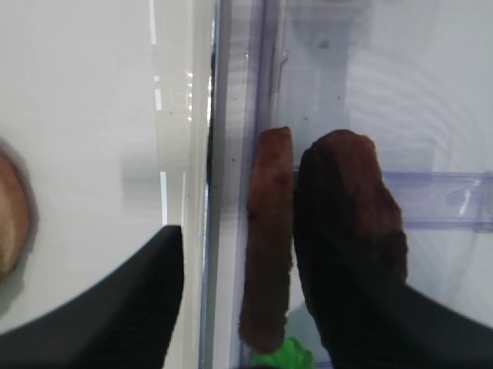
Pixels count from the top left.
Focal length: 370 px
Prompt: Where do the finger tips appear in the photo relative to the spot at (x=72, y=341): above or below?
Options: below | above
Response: above

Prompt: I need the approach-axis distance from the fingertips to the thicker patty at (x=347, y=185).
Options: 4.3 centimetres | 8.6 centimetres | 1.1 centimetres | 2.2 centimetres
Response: 1.1 centimetres

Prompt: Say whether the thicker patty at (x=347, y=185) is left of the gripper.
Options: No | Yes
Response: No

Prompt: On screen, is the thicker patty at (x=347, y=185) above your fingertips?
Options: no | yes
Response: yes

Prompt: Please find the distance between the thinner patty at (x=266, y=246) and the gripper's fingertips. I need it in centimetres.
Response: 0.6 centimetres

